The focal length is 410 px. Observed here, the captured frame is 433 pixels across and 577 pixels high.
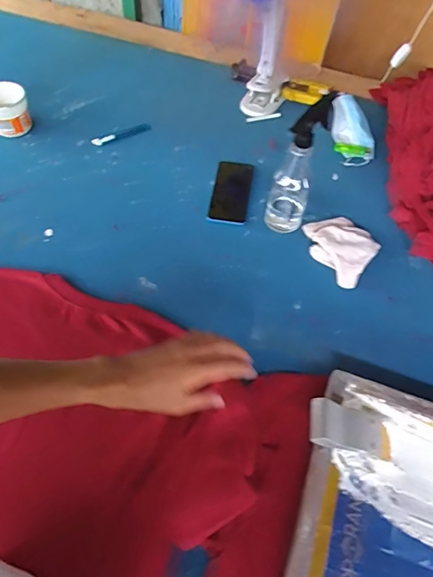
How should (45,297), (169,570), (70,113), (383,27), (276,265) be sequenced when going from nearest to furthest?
(169,570)
(45,297)
(276,265)
(70,113)
(383,27)

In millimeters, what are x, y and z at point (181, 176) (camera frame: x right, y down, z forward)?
(-74, -237, 867)

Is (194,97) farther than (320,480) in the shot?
Yes

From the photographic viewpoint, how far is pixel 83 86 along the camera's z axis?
1019 mm

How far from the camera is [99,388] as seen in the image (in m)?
0.46

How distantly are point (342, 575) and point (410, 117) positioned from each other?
0.81m

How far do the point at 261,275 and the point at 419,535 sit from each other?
43.2 cm

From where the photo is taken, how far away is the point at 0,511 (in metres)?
0.51

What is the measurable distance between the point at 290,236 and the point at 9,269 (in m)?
0.51

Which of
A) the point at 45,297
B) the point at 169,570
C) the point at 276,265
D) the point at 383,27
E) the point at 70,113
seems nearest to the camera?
the point at 169,570

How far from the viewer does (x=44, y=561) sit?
0.49 meters

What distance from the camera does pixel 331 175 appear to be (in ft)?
2.86

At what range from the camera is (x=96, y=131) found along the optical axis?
911 mm

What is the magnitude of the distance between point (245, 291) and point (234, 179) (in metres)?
0.67

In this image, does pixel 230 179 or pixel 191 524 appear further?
pixel 230 179

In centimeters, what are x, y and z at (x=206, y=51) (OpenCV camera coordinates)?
(-2.8, -65.6, 113.5)

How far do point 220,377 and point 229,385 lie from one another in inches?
4.01

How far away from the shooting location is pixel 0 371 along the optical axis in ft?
1.43

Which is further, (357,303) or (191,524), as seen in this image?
(357,303)

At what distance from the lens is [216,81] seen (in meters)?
1.05

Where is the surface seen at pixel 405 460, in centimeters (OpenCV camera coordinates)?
(25.8, 23.4, 55.9)

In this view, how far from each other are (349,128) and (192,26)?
23.03 inches

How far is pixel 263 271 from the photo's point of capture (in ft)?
2.40
